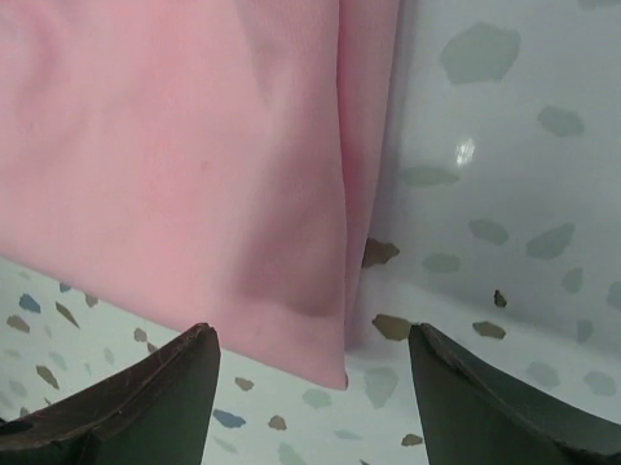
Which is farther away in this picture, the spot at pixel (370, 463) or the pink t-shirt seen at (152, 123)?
Farther: the spot at pixel (370, 463)
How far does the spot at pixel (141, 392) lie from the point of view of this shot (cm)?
That's 9.0 cm.
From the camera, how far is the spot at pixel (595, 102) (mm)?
125 mm.
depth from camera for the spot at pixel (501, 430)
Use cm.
7.5 cm.
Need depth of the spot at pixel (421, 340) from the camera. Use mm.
Roughly 133 mm from the viewpoint.
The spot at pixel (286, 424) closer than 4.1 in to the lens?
Nope
